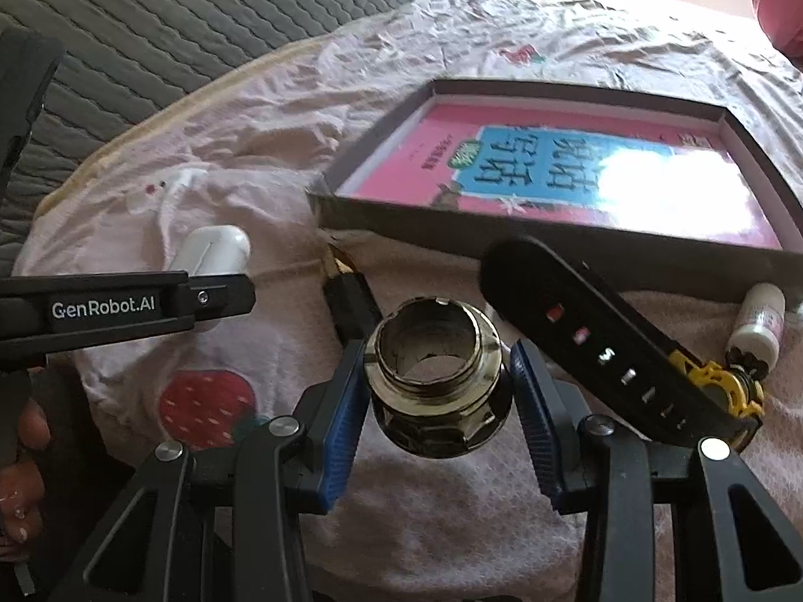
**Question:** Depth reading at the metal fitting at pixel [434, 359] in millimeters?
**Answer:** 125

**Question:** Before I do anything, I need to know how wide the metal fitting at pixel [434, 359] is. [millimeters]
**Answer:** 35

